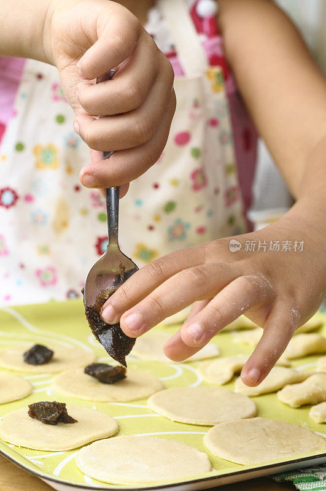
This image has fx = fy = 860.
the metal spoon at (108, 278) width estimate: 2.4 centimetres
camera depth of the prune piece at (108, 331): 43.2 centimetres
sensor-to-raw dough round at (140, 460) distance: 41.3 centimetres
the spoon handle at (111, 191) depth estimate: 41.0 centimetres
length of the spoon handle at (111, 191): 8.2 centimetres
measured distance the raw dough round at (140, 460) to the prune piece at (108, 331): 6.5 centimetres
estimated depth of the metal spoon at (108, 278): 44.2 centimetres
